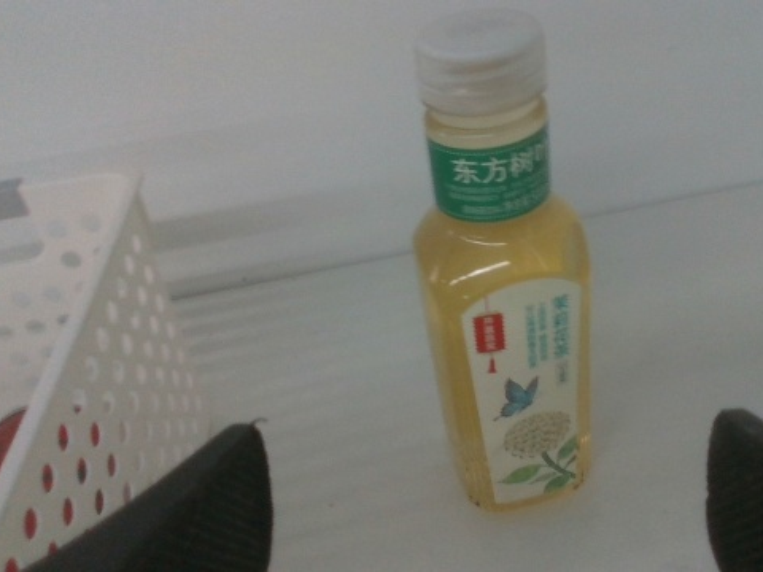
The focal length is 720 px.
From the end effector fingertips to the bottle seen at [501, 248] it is 12.8 cm.
